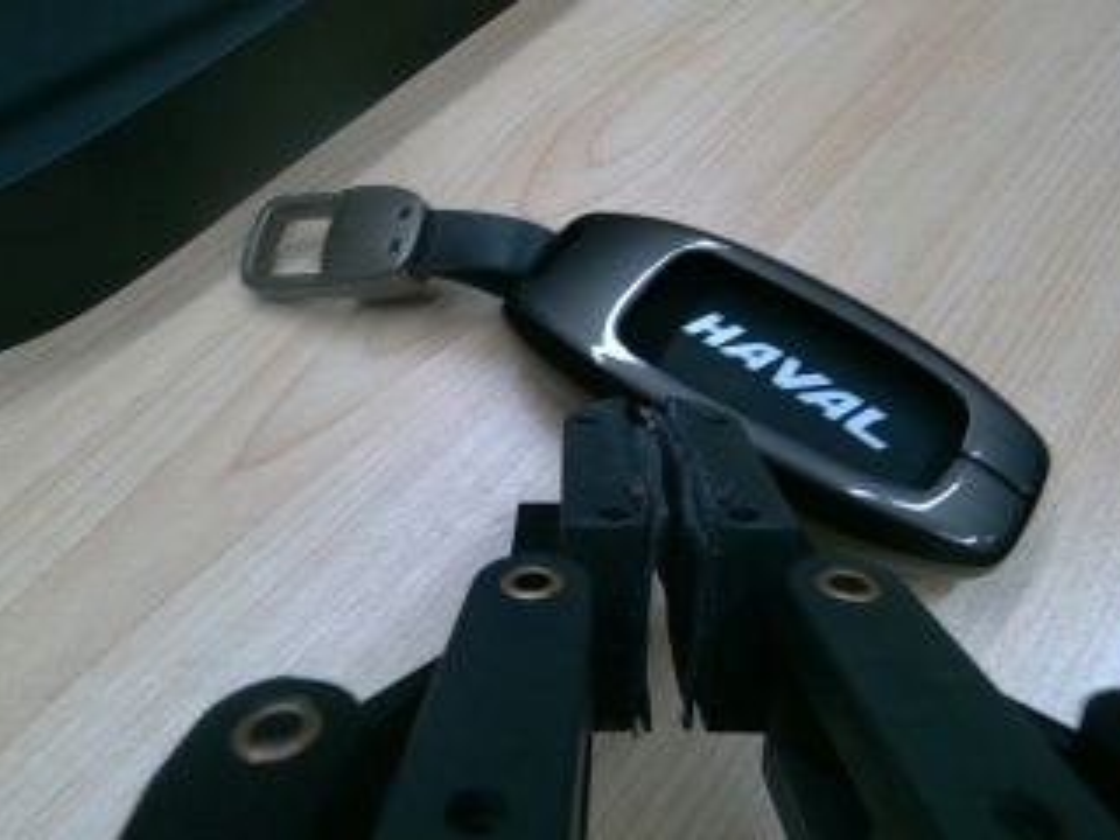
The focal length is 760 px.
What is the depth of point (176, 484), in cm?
13.3
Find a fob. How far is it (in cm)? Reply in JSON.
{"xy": [666, 313], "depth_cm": 12.7}
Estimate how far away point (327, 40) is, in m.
0.16
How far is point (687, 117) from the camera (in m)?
0.17
